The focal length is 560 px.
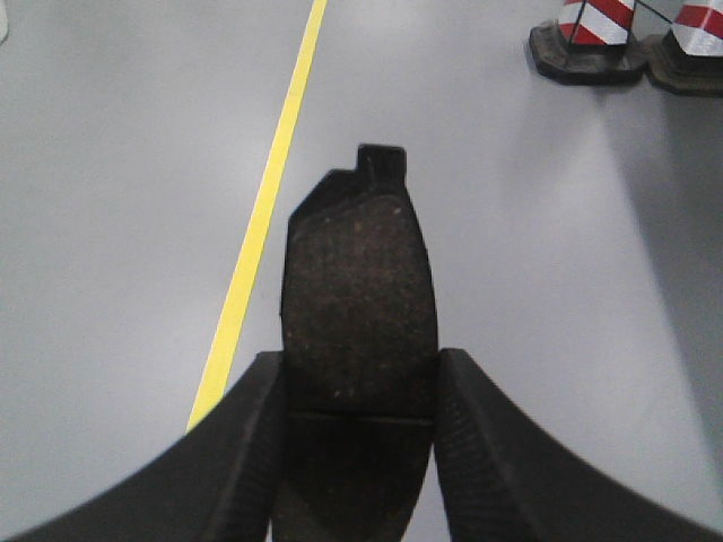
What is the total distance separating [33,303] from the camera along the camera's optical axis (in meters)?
1.338

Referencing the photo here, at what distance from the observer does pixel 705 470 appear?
1.048 metres

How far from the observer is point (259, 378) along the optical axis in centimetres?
11.4

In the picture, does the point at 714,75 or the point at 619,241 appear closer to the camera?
the point at 619,241

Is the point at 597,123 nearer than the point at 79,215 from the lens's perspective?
No

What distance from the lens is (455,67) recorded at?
2044 mm

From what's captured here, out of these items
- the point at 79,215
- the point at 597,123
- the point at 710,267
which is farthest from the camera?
the point at 597,123

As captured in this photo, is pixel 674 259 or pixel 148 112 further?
pixel 148 112

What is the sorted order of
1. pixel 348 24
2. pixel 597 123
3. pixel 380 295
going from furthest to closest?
pixel 348 24, pixel 597 123, pixel 380 295

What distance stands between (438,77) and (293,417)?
2012mm

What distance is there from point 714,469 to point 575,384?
0.277 metres

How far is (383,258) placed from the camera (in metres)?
0.124

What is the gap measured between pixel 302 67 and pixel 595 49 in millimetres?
1030

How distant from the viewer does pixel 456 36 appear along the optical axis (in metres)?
2.189

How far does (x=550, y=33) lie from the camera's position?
206.5 centimetres

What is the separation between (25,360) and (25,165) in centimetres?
72.2

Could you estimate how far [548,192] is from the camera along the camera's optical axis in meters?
1.583

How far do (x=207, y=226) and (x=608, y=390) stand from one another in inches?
41.14

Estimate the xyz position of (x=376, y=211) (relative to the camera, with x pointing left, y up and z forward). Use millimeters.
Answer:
(-4, 9, 127)

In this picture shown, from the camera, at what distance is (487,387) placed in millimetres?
109

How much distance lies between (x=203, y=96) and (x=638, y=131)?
1.425 m

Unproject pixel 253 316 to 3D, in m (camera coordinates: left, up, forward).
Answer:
(0.246, -0.147, 1.297)

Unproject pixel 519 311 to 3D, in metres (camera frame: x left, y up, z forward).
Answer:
(-0.370, -0.135, 1.305)
